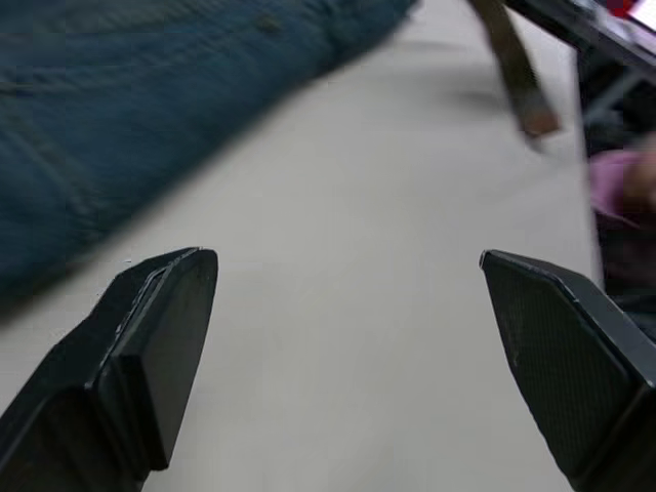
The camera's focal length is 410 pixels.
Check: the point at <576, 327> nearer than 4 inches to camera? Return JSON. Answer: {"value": true}
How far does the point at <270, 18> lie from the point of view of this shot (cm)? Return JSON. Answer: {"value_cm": 25.3}
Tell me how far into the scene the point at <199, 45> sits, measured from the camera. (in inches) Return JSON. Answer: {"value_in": 8.5}
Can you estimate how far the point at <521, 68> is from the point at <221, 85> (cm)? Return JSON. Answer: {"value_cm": 28.2}
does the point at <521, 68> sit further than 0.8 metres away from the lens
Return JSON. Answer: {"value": false}
